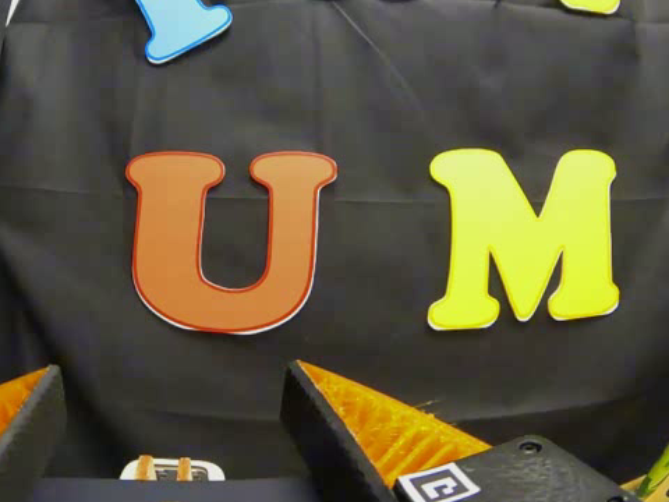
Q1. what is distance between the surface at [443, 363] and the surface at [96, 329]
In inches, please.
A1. 21.0

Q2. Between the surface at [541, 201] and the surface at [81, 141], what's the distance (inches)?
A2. 30.0

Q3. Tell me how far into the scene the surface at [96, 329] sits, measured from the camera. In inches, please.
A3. 23.7

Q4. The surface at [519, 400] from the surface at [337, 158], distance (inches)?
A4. 20.9

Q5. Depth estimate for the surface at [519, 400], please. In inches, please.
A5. 25.1

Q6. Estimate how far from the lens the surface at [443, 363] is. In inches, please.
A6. 25.4

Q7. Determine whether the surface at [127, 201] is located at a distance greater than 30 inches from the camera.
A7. No.

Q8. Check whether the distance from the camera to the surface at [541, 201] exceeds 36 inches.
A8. No.

